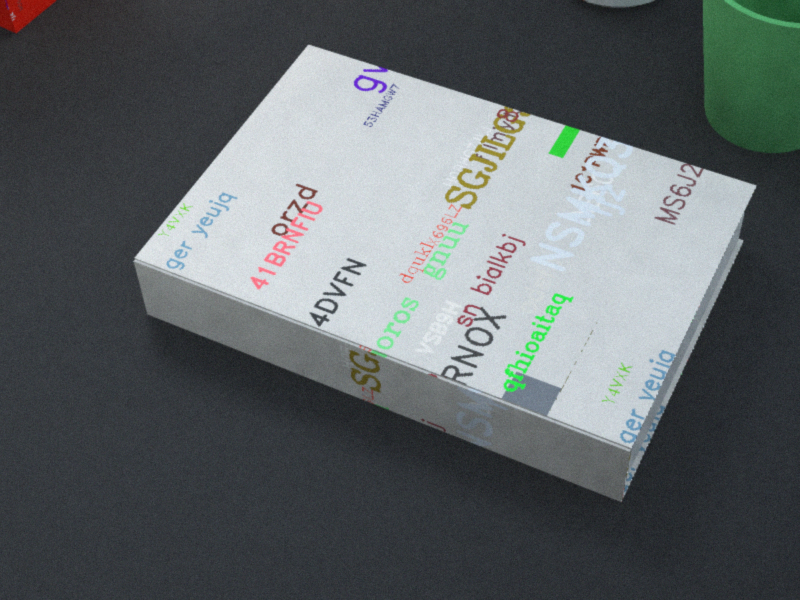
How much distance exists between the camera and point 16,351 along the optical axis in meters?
0.59

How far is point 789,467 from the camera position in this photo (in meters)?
0.54

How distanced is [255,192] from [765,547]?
0.808ft

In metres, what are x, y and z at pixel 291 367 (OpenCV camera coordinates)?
(-0.044, 0.027, 0.576)

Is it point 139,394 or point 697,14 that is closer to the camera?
point 139,394

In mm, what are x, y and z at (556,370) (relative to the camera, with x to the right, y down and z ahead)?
(58, 26, 531)

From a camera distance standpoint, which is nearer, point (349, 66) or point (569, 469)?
point (569, 469)

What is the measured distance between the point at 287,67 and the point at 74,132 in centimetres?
10.7

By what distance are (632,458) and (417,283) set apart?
0.11 meters

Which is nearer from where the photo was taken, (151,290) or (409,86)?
(151,290)

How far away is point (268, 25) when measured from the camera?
2.352 feet

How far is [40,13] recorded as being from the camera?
727 millimetres

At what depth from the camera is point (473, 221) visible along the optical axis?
0.58 meters

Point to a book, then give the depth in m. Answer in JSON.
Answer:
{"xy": [453, 263], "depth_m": 0.567}

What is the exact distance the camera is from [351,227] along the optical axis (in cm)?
58.0

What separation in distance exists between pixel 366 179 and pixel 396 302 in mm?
68

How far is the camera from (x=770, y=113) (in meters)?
0.63

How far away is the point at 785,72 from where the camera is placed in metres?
0.60
